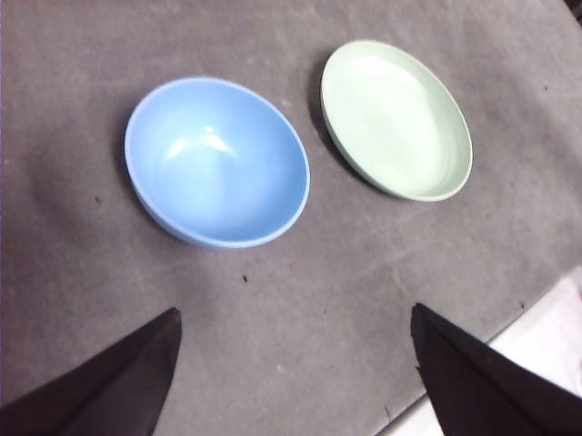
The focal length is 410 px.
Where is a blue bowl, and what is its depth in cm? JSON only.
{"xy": [216, 160], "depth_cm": 34.9}
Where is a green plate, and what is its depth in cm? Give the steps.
Position in the image: (396, 117)
Edge pixels: (329, 56), (461, 188)
Span in pixels = sqrt((461 - 329)^2 + (188 - 56)^2) = 187 px
Actual span: about 20.3 cm
Distance from the camera = focal length * actual span / span in pixels = 410 * 20.3 / 187 = 44.5 cm
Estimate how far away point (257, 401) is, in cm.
30.0
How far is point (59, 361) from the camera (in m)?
0.26
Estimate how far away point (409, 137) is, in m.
0.48
